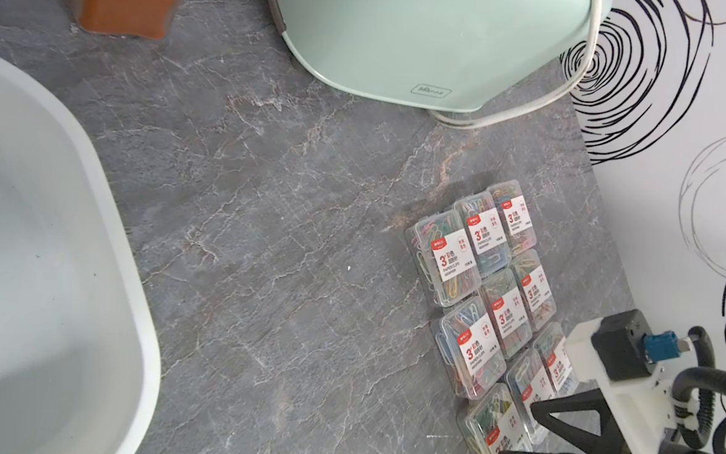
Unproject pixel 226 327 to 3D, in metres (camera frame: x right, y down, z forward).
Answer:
(-0.077, 0.056, 0.255)

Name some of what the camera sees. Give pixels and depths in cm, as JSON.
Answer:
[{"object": "storage box", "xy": [124, 287], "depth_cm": 17.6}]

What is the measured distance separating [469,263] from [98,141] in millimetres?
262

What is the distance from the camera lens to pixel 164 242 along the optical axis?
0.819ft

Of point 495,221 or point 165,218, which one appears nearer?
point 165,218

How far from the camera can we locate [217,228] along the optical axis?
267 mm

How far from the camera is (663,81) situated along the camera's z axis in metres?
0.555

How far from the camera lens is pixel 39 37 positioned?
244 millimetres

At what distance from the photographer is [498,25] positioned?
0.276 meters

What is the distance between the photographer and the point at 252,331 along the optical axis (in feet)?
0.861

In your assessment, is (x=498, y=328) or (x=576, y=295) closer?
(x=498, y=328)

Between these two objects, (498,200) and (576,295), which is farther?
(576,295)

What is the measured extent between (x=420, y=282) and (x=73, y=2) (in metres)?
0.266

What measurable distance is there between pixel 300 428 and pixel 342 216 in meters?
0.139

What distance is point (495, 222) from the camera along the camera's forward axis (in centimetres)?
38.3

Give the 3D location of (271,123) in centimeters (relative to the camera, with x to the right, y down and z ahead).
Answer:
(-6.0, -6.6, 30.5)

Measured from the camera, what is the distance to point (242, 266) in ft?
0.884

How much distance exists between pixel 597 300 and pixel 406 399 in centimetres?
35.0
